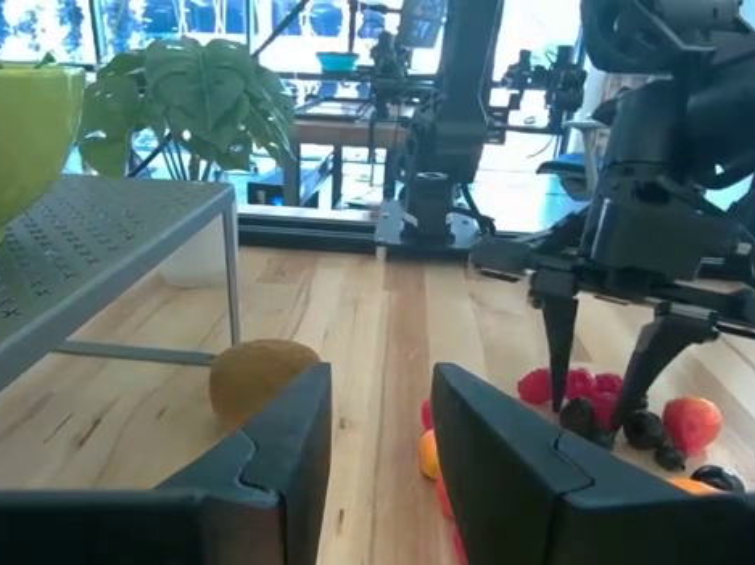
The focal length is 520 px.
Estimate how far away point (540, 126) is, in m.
2.045
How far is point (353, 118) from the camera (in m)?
1.931
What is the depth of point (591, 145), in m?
2.730
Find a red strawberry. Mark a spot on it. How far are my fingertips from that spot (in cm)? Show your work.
Where the fingertips would meet: at (391, 386), depth: about 11.0 cm
Red strawberry: at (691, 417), depth: about 31.7 cm
Forward = object depth - fingertip depth = 31.7 - 11.0 = 20.7 cm
Right of the fingertips: about 20.4 cm
Down from the fingertips: about 5.6 cm
Distance = sqrt(forward^2 + right^2 + down^2) = sqrt(20.7^2 + 20.4^2 + 5.6^2) = 29.6 cm
